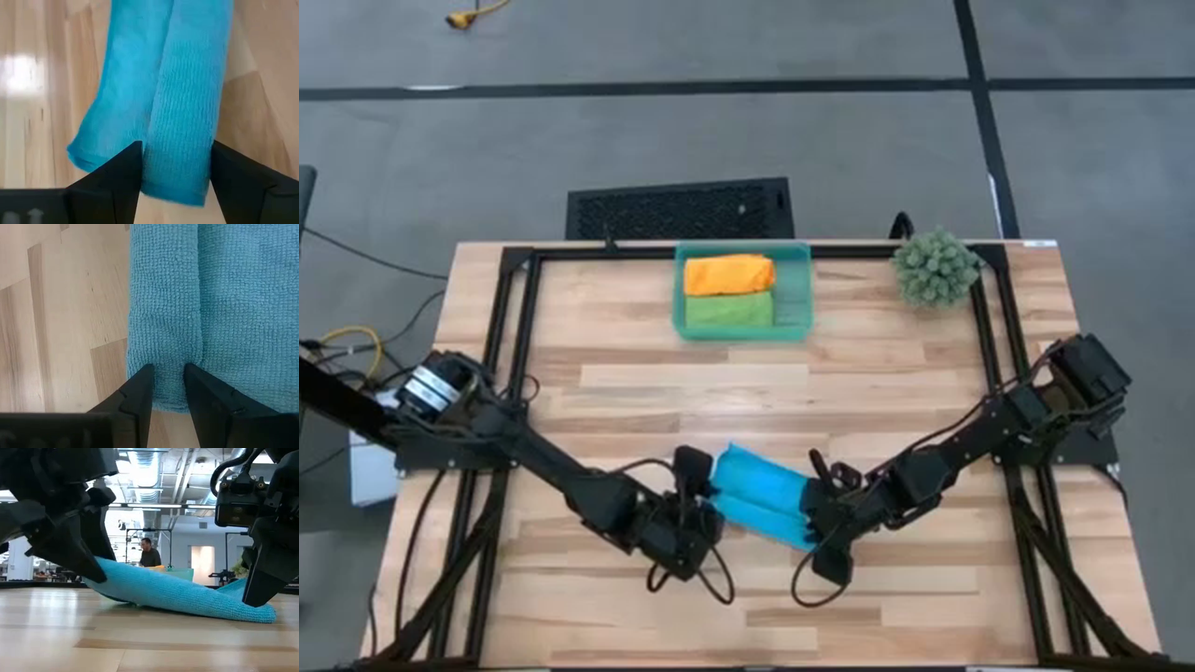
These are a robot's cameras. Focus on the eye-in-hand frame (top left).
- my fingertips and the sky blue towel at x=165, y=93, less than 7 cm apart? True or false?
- true
